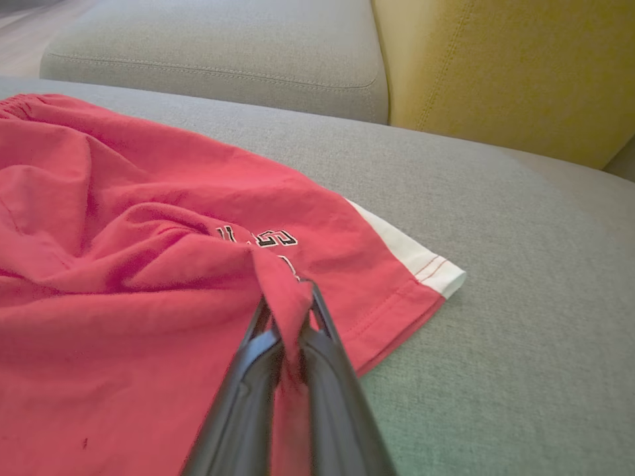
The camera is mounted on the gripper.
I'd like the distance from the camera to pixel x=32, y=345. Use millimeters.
116 mm.

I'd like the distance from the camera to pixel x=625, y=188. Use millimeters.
353 mm.

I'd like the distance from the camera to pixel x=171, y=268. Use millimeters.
124 mm.

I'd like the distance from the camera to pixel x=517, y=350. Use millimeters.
175 mm.

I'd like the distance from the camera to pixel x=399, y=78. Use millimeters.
527 mm.

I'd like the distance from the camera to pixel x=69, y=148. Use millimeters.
174 mm.

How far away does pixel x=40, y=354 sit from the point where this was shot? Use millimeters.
117 mm.

